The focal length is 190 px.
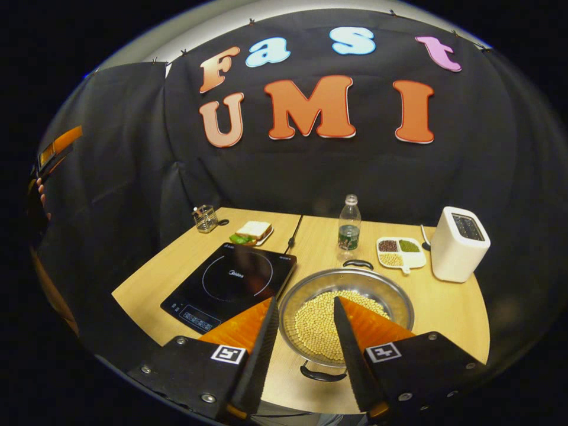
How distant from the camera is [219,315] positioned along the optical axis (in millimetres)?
326

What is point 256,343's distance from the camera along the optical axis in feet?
0.249

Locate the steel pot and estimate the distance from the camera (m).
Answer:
(394, 296), 0.316 m

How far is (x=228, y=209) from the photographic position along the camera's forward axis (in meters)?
0.997

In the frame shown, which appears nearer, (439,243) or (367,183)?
(439,243)

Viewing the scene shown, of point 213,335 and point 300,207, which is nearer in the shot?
point 213,335

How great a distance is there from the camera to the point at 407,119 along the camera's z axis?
1.729 ft

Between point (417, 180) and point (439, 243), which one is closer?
point (439, 243)

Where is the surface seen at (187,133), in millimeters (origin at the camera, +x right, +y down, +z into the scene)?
(-587, -537, 940)

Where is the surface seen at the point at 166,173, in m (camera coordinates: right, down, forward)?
(-0.764, -0.292, 1.032)

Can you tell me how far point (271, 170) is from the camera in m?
0.854

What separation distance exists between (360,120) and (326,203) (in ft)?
1.425

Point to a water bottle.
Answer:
(348, 228)

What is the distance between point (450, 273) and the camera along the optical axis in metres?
0.334

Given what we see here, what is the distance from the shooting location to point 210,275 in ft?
1.460

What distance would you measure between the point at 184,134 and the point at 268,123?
0.592 meters

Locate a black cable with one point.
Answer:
(295, 231)

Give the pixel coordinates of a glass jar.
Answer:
(205,218)

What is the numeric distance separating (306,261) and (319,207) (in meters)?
0.366

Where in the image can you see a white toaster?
(459, 242)

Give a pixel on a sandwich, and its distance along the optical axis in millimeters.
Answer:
[252, 232], 664 millimeters

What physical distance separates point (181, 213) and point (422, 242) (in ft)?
4.354

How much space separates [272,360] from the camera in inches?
10.40
